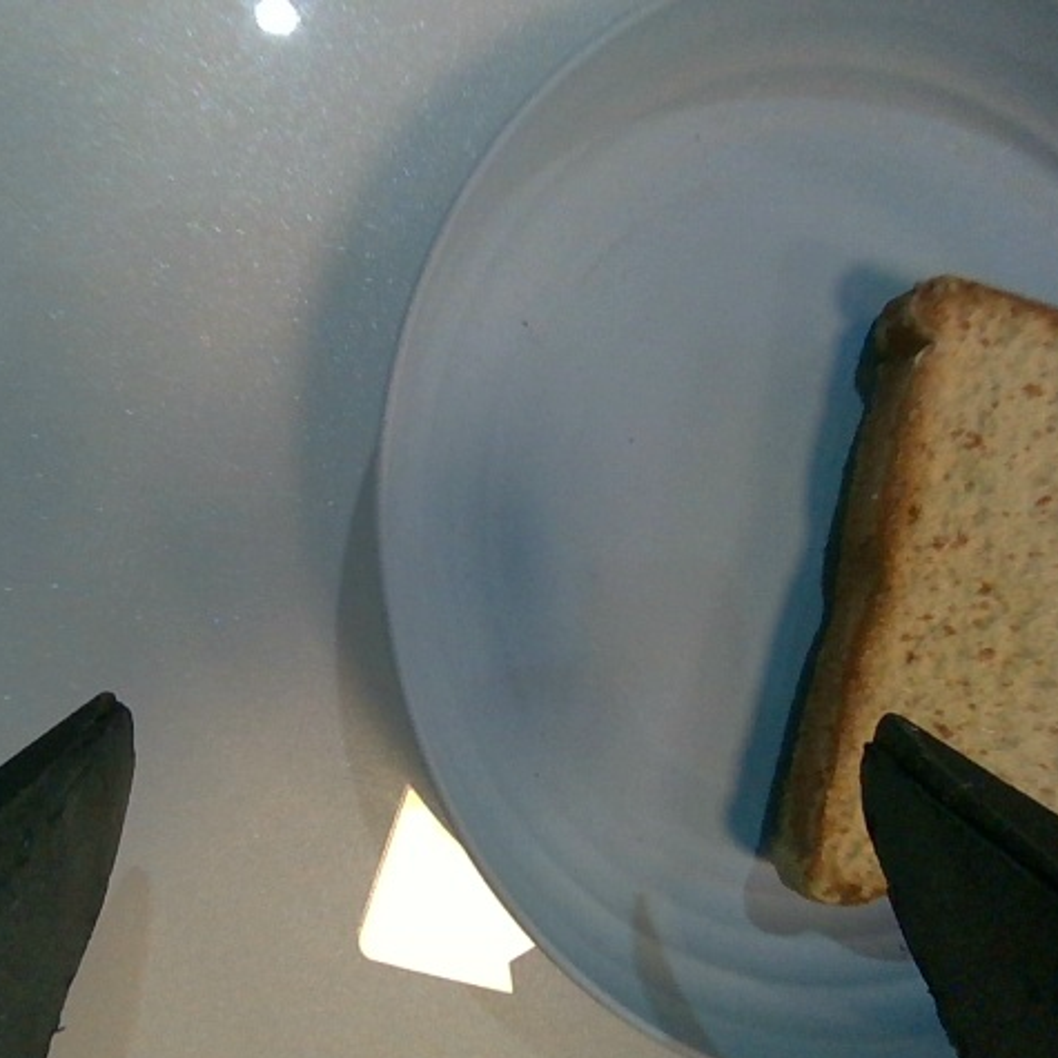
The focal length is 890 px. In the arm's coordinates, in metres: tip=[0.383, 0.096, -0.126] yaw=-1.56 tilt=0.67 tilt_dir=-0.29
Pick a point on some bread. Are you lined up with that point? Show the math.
Bread: at (976, 624)
Where the gripper would land if lowered straight down: (392, 703)
Error right in the image ~ 0.097 m
Error up in the image ~ 0.015 m
Image right, in the arm's axes = (cos(yaw), sin(yaw)) = (cos(-1.56), sin(-1.56)) = (0.011, -1.000)
Image up, in the arm's axes = (-sin(yaw), cos(yaw)) = (1.000, 0.011)
Move = error right * image right + error up * image up = 0.097 * (0.011, -1.000) + 0.015 * (1.000, 0.011) = (0.016, -0.097) m
Target = tip + move = (0.383, 0.096) + (0.016, -0.097) = (0.399, -0.001) m
Length of the move = sqrt(0.016**2 + (-0.097)**2) = 0.098 m
Lined up (within 0.02 m)? 0.098 >= 0.02, so no
